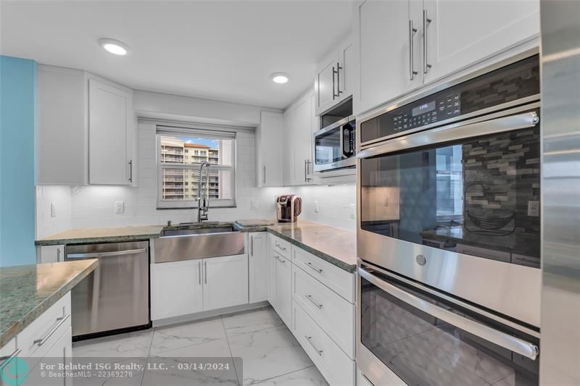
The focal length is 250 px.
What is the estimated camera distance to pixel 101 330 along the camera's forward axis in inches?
86.8

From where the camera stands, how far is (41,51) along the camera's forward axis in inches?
74.7

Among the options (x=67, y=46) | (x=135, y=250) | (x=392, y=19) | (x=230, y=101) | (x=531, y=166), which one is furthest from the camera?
(x=230, y=101)

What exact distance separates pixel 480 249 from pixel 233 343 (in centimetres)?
206

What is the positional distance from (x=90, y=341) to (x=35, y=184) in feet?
4.58

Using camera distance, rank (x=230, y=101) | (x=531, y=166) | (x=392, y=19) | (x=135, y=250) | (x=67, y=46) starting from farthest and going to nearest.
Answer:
(x=230, y=101) → (x=135, y=250) → (x=67, y=46) → (x=392, y=19) → (x=531, y=166)

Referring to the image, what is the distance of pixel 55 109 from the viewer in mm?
2127

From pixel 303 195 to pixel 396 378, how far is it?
7.69 ft

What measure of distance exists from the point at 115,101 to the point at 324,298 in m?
2.61

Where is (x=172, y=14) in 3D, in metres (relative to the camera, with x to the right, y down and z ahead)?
(-0.71, -1.08, 1.53)

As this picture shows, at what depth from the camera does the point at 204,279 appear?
8.36 feet

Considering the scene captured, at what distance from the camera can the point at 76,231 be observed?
8.11 ft

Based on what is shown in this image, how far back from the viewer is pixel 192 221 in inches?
122

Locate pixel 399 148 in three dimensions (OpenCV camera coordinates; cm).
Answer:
(44, -18, 101)

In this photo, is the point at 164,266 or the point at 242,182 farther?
the point at 242,182

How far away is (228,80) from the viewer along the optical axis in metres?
2.42

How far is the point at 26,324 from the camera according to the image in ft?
2.49

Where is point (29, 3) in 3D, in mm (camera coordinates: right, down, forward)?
(-1474, -1070, 1433)

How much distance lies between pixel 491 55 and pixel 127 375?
8.57ft

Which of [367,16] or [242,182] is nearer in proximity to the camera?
[367,16]

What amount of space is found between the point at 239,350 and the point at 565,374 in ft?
6.52

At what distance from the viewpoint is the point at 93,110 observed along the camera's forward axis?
2.28 m

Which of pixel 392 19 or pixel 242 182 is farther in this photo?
pixel 242 182
